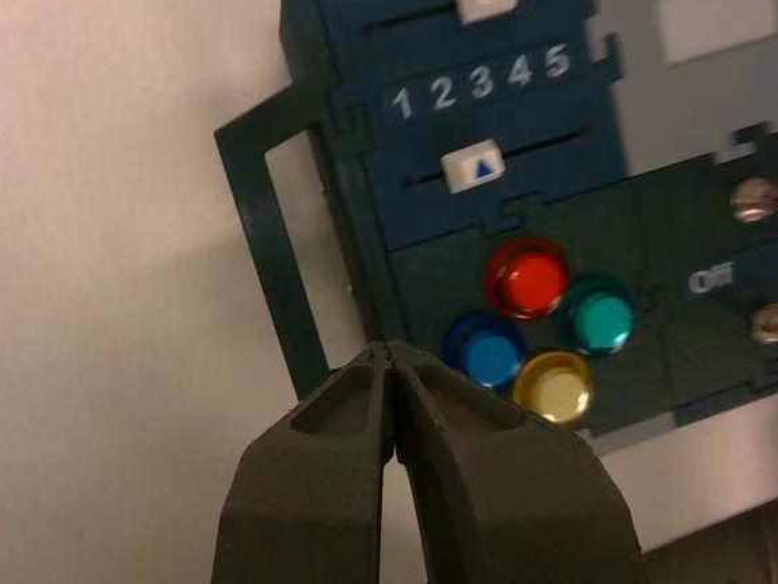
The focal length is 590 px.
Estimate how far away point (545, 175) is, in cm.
22.1
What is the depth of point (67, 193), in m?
0.28
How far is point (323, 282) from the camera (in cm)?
30.7
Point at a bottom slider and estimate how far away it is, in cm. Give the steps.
Position in the image: (473, 167)
Endpoints: (447, 175), (501, 156)
Size in the image = sqrt((501 - 447)**2 + (175 - 156)**2) = 57 px
Physical size ~ 2.0 cm
Distance = focal length * physical size / size in the image = 590 * 2.0 / 57 = 20.7 cm
